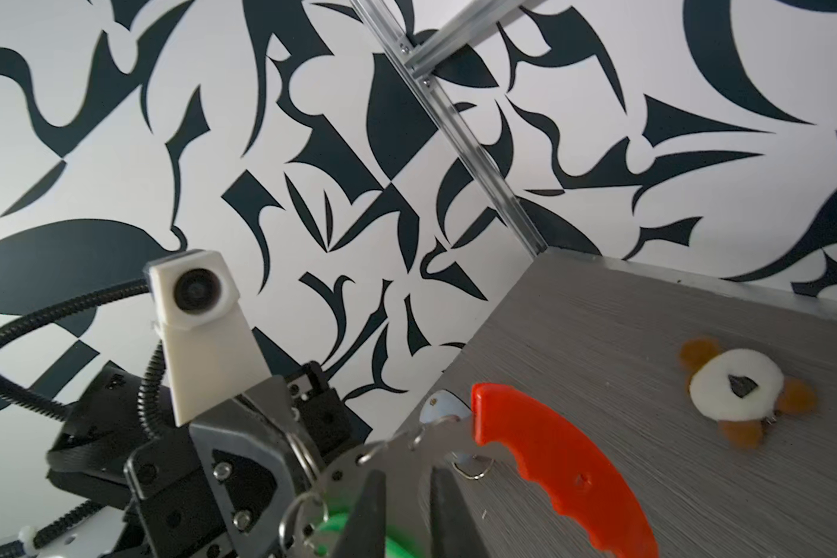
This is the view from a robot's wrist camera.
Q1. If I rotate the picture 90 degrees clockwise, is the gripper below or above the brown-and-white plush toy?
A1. above

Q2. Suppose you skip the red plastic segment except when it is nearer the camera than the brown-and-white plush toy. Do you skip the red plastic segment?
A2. no

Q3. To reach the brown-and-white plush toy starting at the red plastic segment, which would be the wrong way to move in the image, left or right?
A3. left

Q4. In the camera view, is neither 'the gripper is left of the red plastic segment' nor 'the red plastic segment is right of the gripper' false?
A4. yes

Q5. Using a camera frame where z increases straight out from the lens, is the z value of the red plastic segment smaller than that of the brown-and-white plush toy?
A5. yes

